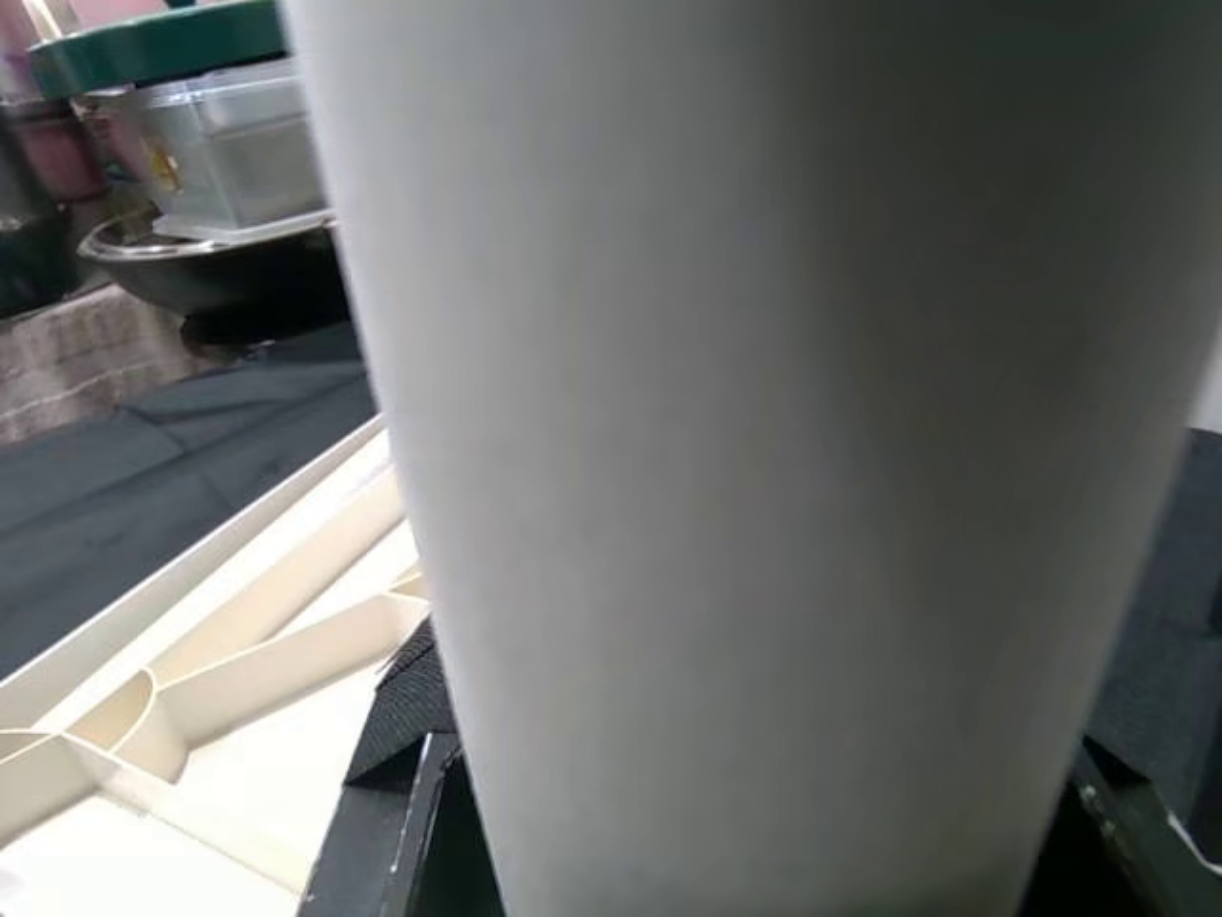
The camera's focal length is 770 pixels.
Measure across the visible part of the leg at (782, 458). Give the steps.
True size ≈ 5.2 cm
Edges: (394, 458), (1179, 458)
Size in pixels = 1179 − 394 = 785 px
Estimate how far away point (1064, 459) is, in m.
0.044
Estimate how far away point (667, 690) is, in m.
0.050
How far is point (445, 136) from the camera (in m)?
0.039
